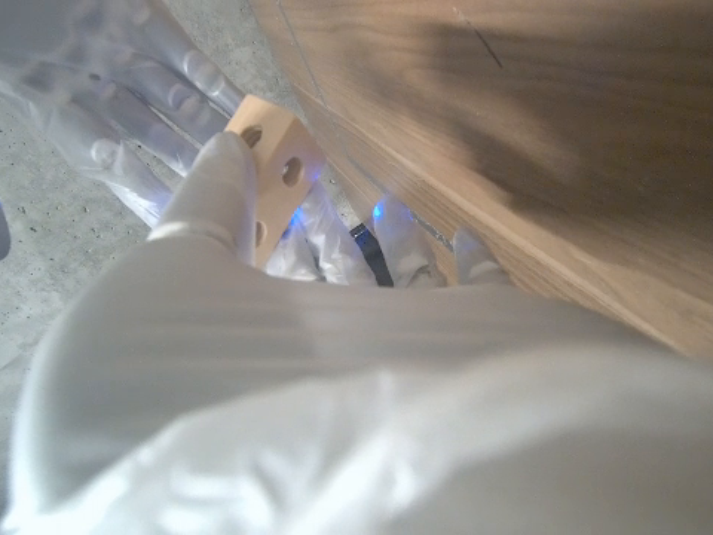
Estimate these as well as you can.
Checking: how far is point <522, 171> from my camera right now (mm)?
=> Point <522, 171> sits about 183 mm away.
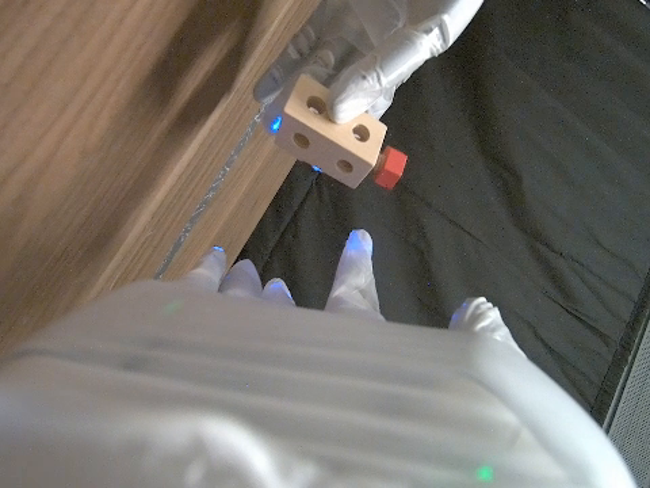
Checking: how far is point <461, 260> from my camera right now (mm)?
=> Point <461, 260> sits about 667 mm away.
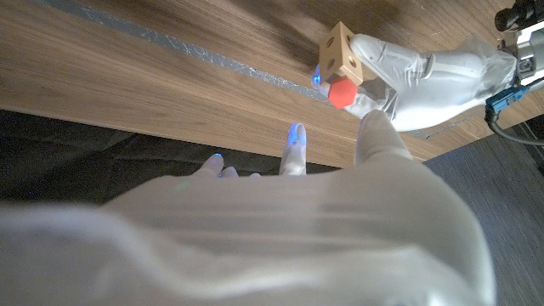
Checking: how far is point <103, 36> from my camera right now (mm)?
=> Point <103, 36> sits about 256 mm away.
